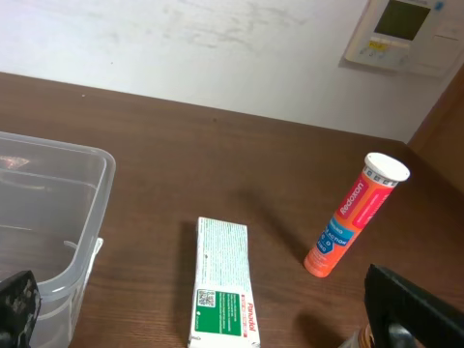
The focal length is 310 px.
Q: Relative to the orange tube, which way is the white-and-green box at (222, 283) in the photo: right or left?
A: Left
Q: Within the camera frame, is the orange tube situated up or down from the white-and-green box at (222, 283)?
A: Up
